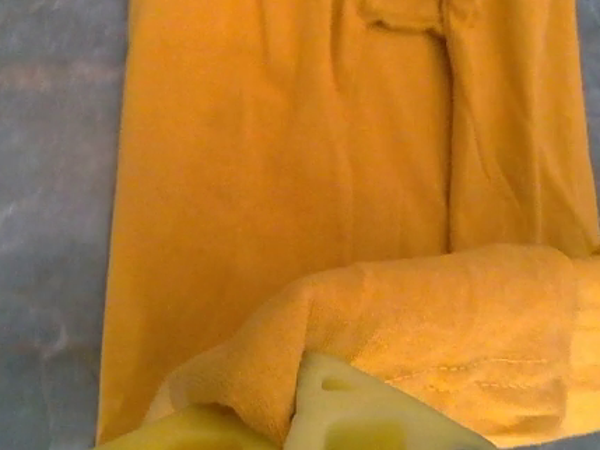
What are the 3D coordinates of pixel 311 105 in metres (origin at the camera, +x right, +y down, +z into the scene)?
(0.005, -0.053, 0.243)

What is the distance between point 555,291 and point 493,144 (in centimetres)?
15.6

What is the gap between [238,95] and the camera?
0.228 m

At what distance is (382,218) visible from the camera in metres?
0.256

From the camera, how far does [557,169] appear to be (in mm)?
298

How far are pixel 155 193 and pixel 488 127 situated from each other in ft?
0.556

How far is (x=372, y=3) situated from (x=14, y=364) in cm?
21.5

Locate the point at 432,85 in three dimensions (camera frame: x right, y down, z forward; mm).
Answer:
(66, -70, 273)

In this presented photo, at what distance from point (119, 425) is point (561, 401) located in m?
0.145

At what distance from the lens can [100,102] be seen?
212mm

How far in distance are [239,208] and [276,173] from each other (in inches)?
0.88

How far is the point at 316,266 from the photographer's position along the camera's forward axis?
0.239 meters

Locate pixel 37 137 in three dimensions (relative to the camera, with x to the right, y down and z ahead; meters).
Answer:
(-0.100, -0.033, 0.202)

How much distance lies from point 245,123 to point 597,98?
8.96 inches

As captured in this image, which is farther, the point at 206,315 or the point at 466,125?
the point at 466,125

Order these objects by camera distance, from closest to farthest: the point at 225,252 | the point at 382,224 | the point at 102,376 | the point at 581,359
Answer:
the point at 581,359 < the point at 102,376 < the point at 225,252 < the point at 382,224

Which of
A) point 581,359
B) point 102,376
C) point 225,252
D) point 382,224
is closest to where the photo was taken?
point 581,359

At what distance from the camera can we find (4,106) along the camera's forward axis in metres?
0.198

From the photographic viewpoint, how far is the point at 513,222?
277 mm

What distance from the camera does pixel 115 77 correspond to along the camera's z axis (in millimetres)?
215

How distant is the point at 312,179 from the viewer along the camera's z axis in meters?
0.241

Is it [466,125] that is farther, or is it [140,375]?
[466,125]

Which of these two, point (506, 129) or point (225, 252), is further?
point (506, 129)
